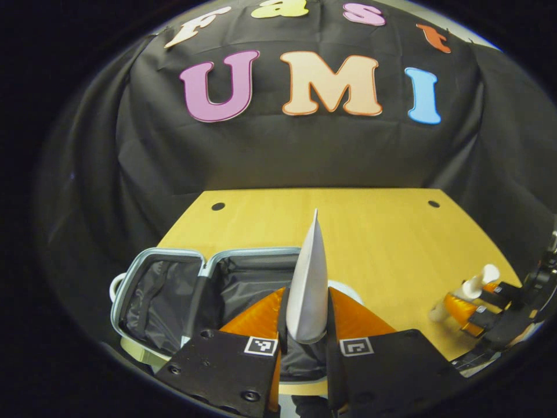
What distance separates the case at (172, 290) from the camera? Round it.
That's 33 centimetres.

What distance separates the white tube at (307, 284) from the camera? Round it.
That's 10 centimetres.

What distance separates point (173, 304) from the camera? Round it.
That's 30 centimetres.

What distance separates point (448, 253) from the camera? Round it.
That's 34 centimetres.

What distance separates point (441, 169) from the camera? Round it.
That's 58 centimetres.

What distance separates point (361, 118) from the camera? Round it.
That's 52 centimetres.

